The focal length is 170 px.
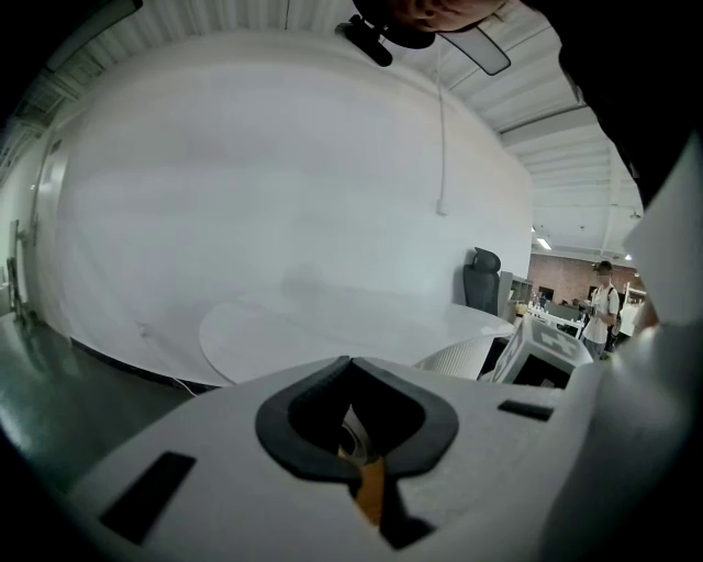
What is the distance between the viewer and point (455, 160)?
3.242ft

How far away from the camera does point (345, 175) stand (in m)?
0.787

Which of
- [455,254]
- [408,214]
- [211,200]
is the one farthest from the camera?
[455,254]

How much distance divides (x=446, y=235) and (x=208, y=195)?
4.657ft

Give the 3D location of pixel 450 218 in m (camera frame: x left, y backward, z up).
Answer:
(-0.695, -1.033, 0.414)

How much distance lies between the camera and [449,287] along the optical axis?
1112 millimetres

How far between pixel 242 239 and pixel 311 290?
0.421 meters

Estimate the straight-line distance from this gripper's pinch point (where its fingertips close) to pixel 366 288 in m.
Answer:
0.814

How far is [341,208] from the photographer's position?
81.1 cm

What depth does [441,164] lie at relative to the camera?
0.952 m

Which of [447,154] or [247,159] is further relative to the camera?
[447,154]

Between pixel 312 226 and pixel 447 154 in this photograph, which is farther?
pixel 447 154

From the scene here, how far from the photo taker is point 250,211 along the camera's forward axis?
684 millimetres

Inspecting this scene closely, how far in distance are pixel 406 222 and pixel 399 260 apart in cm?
23.6

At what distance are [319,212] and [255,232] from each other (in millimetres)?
323

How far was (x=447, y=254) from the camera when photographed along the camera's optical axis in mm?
1063

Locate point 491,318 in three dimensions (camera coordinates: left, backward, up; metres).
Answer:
(-0.692, -0.669, -0.206)

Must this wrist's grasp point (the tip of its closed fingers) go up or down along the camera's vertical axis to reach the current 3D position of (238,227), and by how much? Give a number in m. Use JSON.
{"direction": "up", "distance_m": 0.290}

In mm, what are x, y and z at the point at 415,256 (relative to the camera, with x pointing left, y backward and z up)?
(-394, -988, 133)

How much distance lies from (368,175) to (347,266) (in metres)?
0.518

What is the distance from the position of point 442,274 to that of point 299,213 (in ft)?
3.236

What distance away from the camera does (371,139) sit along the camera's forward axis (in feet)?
2.593

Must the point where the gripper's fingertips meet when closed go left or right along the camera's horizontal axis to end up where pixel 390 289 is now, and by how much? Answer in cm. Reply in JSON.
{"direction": "right", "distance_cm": 21.9}

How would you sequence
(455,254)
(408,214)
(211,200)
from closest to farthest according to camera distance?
(211,200), (408,214), (455,254)

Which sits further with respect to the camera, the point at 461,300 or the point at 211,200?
the point at 461,300

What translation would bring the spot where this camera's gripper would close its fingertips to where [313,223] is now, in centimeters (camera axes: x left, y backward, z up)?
(19.9, -67.3, 32.2)

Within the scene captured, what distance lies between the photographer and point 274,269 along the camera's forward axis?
29.98 inches
